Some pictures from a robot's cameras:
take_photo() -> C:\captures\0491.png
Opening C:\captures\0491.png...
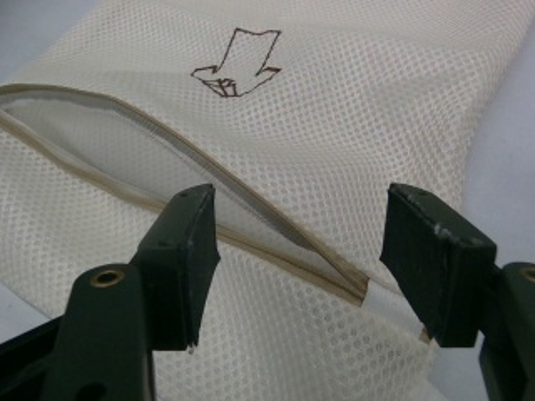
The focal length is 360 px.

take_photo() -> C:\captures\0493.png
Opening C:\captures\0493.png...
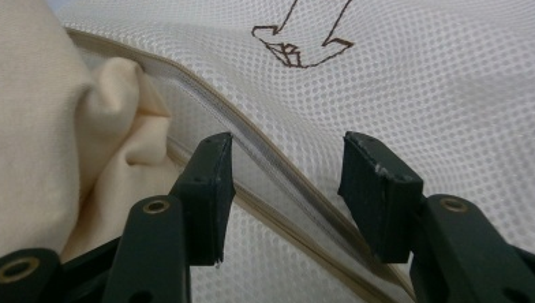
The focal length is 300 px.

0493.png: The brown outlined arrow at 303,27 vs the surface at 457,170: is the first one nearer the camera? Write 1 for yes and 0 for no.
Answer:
0
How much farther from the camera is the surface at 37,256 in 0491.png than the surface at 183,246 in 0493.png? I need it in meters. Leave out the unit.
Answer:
0.120
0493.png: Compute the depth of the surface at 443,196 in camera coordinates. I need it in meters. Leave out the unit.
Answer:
0.070
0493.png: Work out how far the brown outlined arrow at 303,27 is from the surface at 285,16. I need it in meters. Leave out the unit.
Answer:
0.015
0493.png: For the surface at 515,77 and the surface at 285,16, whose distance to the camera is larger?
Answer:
surface at 285,16
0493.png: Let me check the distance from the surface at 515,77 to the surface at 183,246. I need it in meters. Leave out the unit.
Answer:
0.159
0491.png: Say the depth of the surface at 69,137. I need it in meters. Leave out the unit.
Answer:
0.199
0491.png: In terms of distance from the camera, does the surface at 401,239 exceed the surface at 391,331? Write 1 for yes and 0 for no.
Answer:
0
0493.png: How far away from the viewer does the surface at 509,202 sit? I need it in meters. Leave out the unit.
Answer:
0.120
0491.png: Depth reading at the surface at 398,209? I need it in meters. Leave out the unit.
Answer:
0.093
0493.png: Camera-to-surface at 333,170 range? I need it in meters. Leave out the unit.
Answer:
0.105
